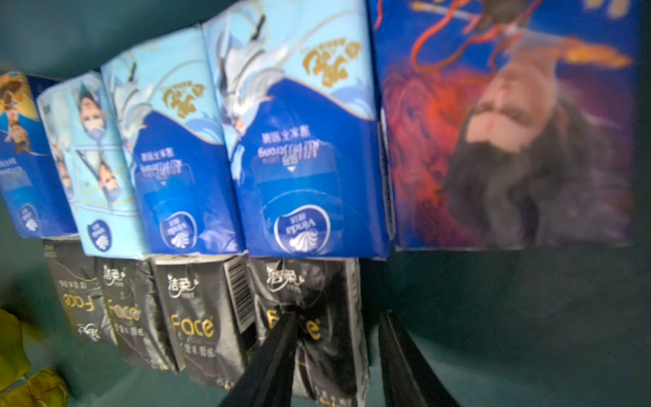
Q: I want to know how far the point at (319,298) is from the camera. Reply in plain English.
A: 3.3 inches from the camera.
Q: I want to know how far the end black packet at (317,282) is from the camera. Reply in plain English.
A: 3.2 inches from the camera.
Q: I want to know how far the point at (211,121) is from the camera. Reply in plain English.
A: 3.1 inches from the camera.
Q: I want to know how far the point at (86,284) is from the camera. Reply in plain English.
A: 5.0 inches from the camera.
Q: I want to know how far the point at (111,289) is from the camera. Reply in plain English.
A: 4.6 inches from the camera.
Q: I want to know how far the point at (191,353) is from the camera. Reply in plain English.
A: 4.2 inches from the camera.
